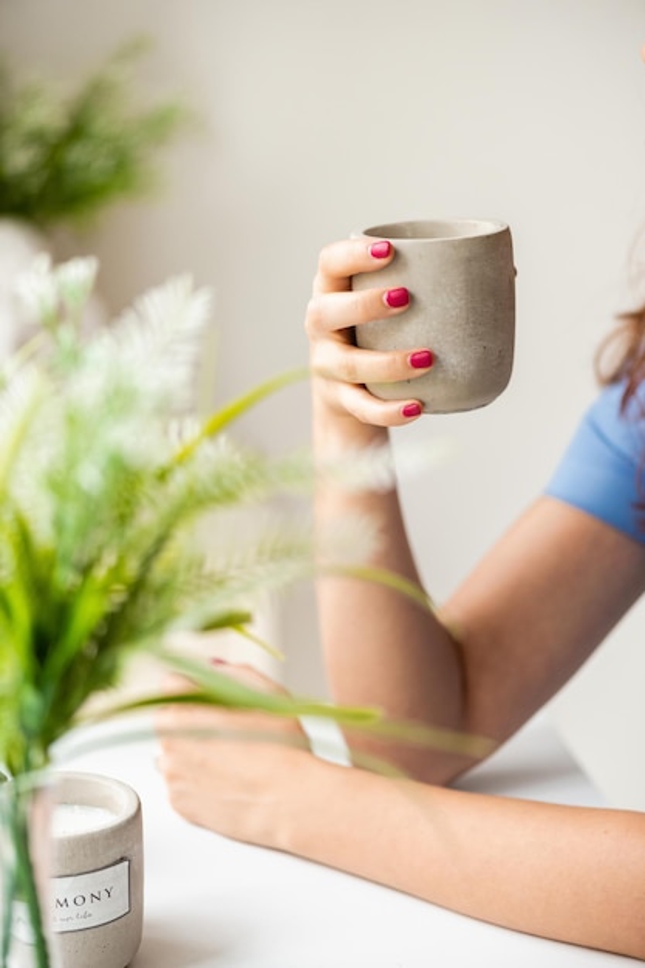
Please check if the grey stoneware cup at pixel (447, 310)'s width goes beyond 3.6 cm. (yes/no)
yes

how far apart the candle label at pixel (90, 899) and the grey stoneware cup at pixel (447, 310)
31.5 cm

